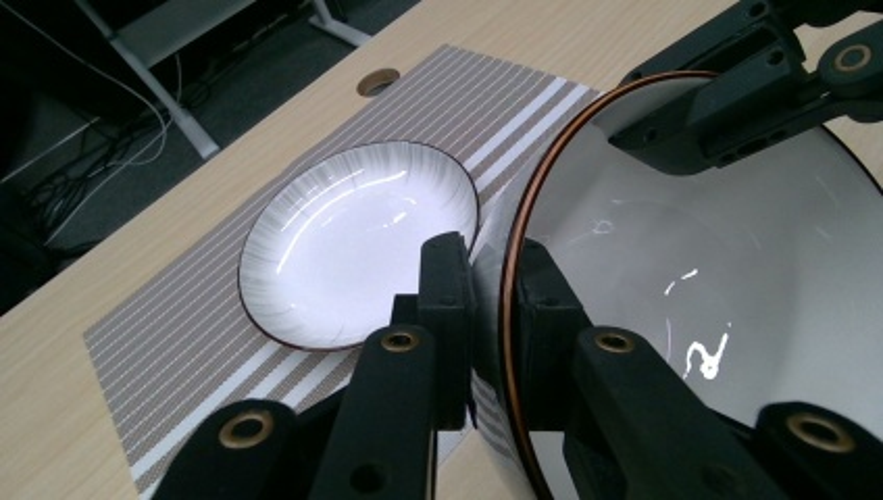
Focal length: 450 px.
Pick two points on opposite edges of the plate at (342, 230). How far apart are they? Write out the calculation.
Actual size ≈ 18.0 cm
Edges: (261, 328), (441, 152)
Size in pixels = √((441 − 261)² + (328 − 152)²) = 252 px
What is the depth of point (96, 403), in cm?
33.3
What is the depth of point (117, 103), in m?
1.865
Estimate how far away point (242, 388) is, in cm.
30.7
